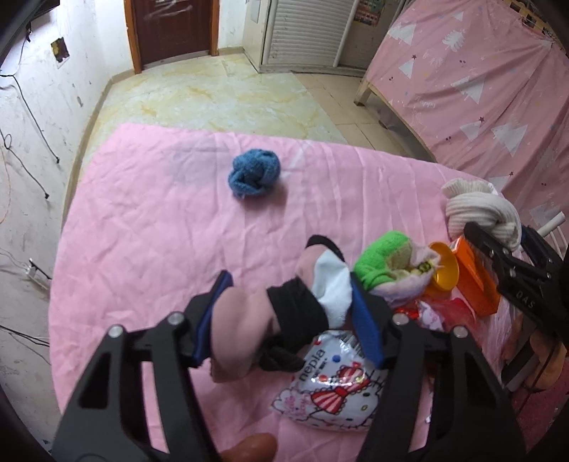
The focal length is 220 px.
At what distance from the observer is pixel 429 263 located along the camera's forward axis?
11.2 centimetres

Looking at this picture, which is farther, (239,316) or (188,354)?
(239,316)

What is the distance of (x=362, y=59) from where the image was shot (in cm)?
172.3

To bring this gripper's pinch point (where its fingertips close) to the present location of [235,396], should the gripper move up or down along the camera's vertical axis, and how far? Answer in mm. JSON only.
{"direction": "down", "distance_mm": 66}

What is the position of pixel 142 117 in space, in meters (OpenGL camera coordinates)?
(-1.022, 0.757, -1.158)

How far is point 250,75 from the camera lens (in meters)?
1.533

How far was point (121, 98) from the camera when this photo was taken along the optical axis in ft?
4.018

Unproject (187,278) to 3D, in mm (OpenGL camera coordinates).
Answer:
(-61, -33, -121)

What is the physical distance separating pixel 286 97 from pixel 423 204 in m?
1.574

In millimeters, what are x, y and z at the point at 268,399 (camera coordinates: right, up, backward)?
(-11, -103, -98)

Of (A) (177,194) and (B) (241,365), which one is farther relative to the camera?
(A) (177,194)

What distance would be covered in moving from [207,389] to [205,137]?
19.0 cm

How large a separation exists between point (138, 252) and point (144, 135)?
12.1cm

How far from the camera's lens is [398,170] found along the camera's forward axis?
195 millimetres

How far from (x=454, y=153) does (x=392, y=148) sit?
0.507 meters

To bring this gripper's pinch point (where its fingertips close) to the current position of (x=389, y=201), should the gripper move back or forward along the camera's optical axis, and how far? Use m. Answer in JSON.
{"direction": "forward", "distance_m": 0.046}

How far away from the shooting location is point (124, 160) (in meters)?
0.148

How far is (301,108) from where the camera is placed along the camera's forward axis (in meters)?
1.409

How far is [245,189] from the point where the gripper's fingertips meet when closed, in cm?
6.5

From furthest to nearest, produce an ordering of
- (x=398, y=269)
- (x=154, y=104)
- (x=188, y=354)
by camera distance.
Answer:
(x=154, y=104) → (x=398, y=269) → (x=188, y=354)

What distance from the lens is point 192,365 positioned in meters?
0.062

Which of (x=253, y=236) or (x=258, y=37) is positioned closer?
(x=253, y=236)

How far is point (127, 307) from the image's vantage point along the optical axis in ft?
0.341

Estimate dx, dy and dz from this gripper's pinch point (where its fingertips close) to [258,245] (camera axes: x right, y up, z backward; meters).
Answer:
(-0.019, 0.022, -0.009)

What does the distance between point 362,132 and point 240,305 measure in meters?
1.600

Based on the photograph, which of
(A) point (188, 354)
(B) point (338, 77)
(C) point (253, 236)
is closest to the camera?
(A) point (188, 354)

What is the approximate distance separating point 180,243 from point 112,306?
6.8cm
